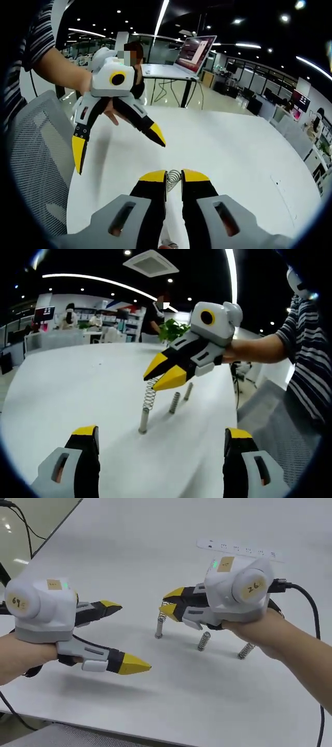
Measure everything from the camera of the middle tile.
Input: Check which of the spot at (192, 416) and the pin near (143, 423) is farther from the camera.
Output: The spot at (192, 416).
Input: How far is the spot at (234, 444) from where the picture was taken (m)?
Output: ~0.064 m.
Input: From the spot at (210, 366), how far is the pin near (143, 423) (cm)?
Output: ~14.6 cm.
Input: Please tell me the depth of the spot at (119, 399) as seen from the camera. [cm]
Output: ~26.8 cm.
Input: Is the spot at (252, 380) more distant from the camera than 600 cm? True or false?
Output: False.
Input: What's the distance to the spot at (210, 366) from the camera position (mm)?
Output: ~156 mm.
